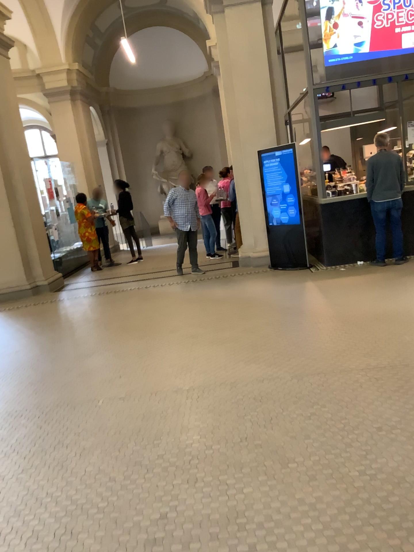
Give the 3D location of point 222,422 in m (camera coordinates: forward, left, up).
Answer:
(2.83, -0.09, -0.90)

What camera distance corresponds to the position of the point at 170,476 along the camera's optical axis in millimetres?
2383

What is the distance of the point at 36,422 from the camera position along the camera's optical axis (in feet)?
10.4

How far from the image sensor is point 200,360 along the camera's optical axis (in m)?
3.88

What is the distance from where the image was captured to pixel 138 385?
11.6 feet

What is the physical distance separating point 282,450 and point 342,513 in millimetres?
528

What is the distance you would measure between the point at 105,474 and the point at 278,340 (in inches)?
80.1

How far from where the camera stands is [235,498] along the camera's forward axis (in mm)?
2152

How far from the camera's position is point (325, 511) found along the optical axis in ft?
6.53

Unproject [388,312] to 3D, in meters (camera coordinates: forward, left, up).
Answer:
(4.31, -1.68, -0.36)

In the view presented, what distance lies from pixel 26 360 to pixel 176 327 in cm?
150

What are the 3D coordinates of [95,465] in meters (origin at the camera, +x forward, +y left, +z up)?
(2.57, 0.63, -1.06)

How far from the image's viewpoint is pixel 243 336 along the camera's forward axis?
14.1 feet

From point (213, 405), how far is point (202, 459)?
59 cm

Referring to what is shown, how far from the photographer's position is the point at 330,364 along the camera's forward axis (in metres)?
3.43

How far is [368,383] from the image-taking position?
3.04 meters

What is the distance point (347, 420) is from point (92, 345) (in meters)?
2.83
